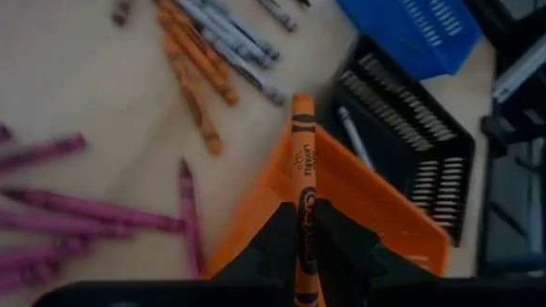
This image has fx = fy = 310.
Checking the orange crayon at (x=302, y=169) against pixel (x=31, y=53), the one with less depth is the orange crayon at (x=302, y=169).
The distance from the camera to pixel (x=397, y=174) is 0.301 meters.
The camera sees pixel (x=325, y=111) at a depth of 0.276 meters.
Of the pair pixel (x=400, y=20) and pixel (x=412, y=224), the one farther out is pixel (x=400, y=20).
